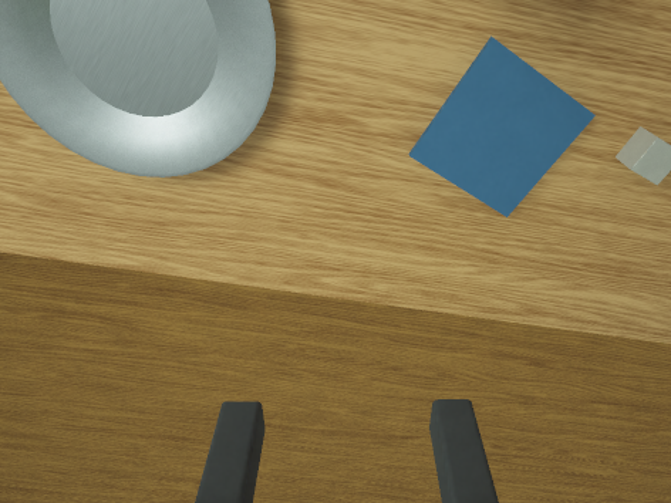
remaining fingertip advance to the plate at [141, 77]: 29.7 cm.
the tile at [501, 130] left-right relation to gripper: Right.
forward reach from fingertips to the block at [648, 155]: 26.7 cm.
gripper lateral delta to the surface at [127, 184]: 18.7 cm to the left.
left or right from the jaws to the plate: Left.
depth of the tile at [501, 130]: 39.9 cm.
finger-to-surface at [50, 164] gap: 39.0 cm.
